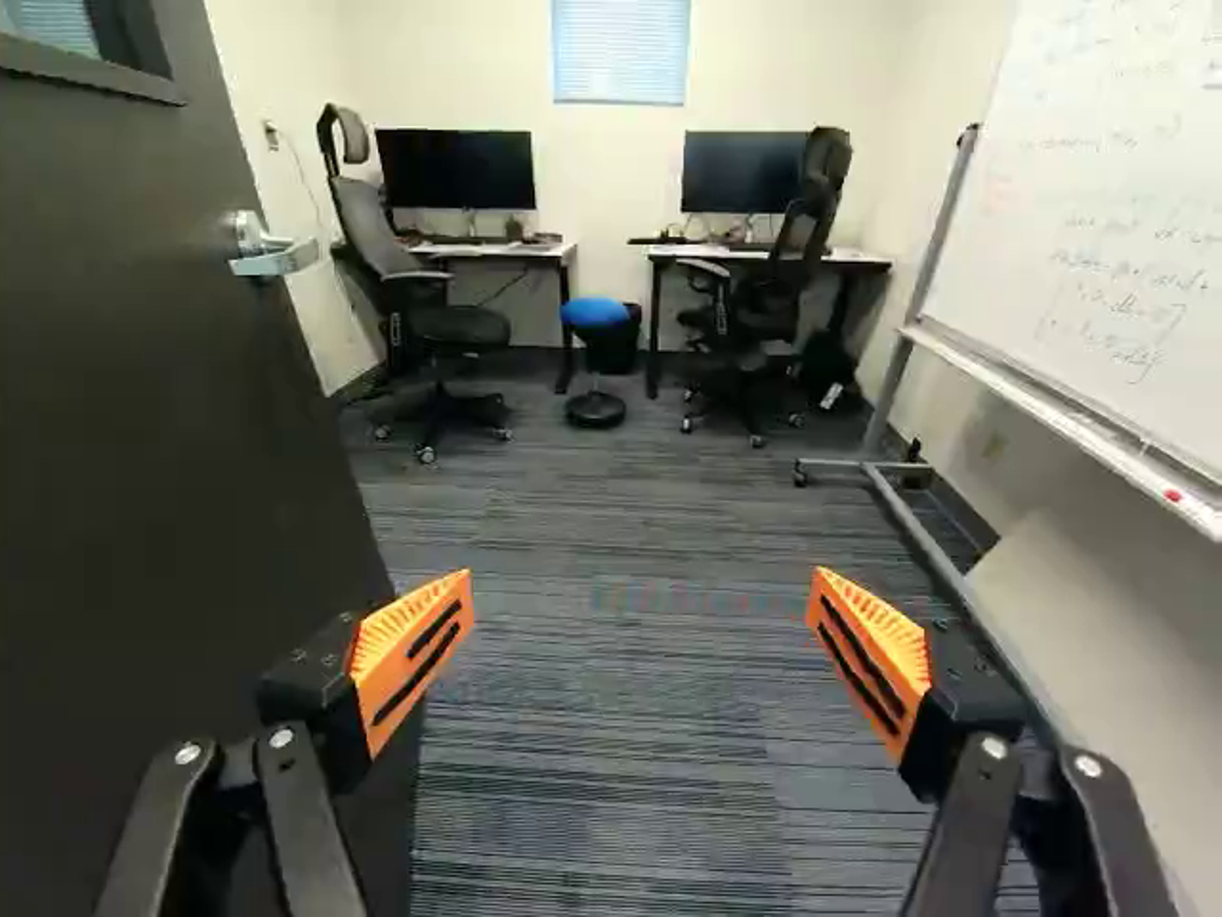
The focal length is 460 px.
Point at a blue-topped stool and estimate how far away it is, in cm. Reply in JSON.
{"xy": [604, 323], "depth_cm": 206.1}
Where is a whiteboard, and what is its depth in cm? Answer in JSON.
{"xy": [1079, 268], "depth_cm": 94.5}
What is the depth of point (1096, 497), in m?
1.06
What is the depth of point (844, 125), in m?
2.49
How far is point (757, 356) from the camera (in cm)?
226.2
